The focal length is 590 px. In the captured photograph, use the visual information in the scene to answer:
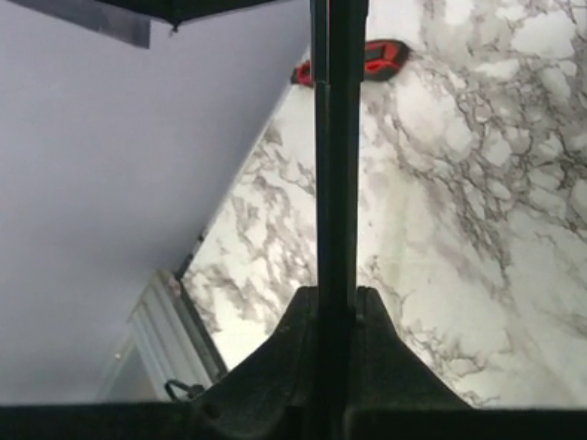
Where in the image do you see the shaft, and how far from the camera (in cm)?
(340, 88), 10.5 cm

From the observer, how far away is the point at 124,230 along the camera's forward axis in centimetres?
77.2

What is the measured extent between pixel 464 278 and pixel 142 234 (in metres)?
0.471

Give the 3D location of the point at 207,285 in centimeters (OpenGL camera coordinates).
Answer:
(-10.2, -7.9, -72.6)

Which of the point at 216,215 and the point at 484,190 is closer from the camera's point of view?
the point at 484,190

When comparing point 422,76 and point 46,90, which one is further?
point 46,90

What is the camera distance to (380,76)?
0.566 m

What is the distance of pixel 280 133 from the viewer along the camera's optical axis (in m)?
0.679

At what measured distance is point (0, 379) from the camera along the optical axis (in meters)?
0.818

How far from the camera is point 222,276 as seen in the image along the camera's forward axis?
708 millimetres

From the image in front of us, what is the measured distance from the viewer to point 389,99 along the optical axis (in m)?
0.558

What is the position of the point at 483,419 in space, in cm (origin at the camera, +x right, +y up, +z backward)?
(1.1, -1.1, -3.2)

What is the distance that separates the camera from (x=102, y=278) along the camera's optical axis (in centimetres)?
80.0

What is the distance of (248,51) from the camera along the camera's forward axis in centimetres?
70.2

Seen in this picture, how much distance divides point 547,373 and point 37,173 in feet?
1.859

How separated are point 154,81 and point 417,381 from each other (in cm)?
64.1

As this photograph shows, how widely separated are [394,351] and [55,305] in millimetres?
770

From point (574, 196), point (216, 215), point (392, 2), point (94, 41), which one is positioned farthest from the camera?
point (216, 215)
